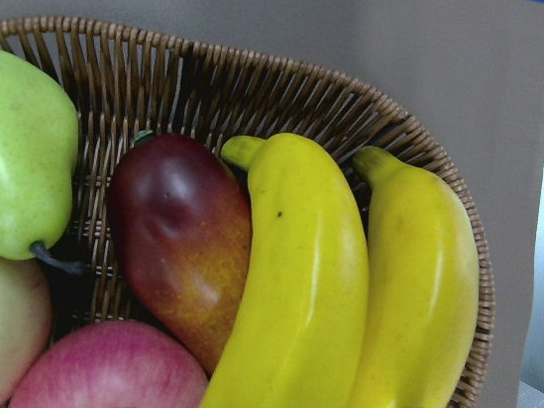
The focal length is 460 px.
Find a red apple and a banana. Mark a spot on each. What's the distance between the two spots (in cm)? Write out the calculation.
Red apple: at (113, 363), depth ≈ 16.8 cm
Banana: at (421, 245), depth ≈ 16.1 cm
Difference across the image ≈ 11.9 cm
Depth difference = 16.8 − 16.1 = 0.7 cm
Total distance = √(difference across the image² + depth difference²) = √(11.9² + 0.7²) = 11.9 cm
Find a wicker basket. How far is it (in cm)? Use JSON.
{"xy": [131, 78], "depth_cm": 21.4}
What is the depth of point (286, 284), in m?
0.144
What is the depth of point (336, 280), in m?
0.144
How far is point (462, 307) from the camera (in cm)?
15.4
